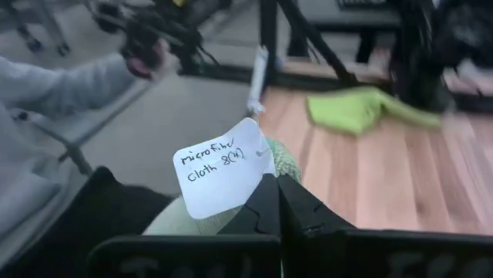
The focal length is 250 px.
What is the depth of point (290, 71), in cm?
71.0
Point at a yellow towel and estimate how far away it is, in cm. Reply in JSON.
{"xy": [348, 111], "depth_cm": 54.4}
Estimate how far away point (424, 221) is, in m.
0.369
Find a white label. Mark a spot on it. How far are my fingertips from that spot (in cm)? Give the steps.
Where the fingertips would meet: at (271, 182), depth ≈ 10.9 cm
White label: at (221, 166), depth ≈ 13.2 cm
Ahead = object depth - fingertip depth = 13.2 - 10.9 = 2.3 cm
Right of the fingertips ≈ -2.4 cm
Down from the fingertips ≈ -0.5 cm
Total distance = sqrt(ahead^2 + right^2 + down^2) = sqrt(2.3^2 + (-2.4)^2 + (-0.5)^2) = 3.4 cm
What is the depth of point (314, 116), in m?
0.550
